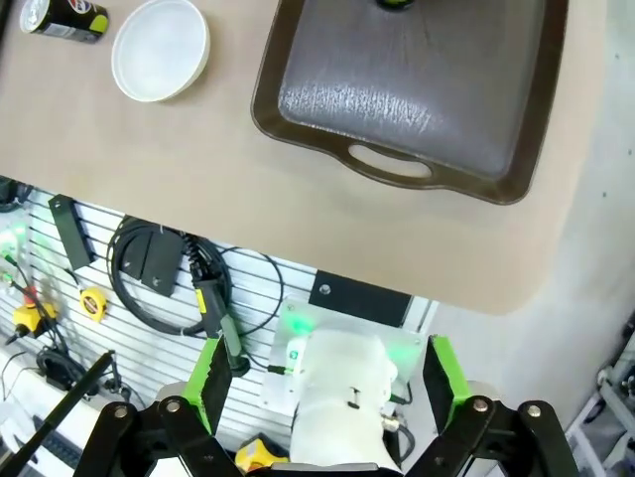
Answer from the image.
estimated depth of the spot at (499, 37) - 0.296 meters
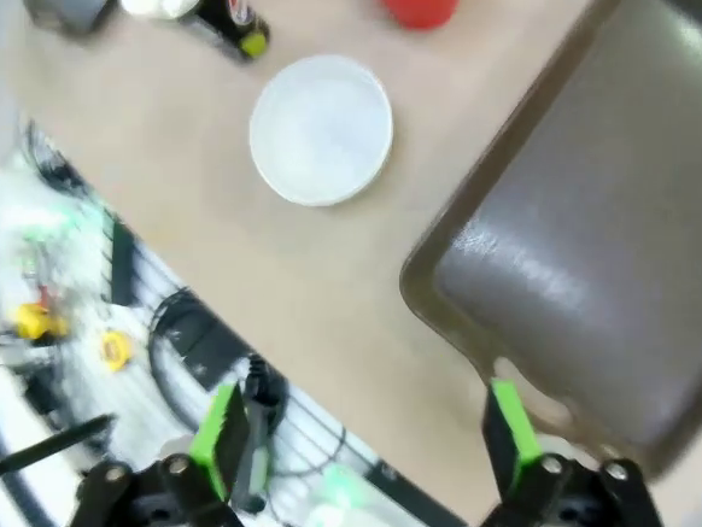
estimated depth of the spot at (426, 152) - 0.349 meters
